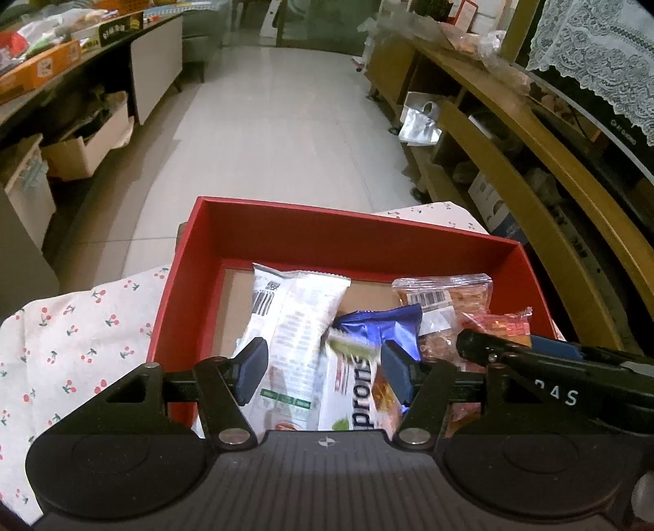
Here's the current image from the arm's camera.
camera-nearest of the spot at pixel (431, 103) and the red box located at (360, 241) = red box located at (360, 241)
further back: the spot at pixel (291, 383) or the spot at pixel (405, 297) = spot at pixel (405, 297)
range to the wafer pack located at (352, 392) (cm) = 17.7
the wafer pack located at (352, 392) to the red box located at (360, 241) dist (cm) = 11.8
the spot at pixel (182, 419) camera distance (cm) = 16.1
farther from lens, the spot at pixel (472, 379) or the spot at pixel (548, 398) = spot at pixel (472, 379)
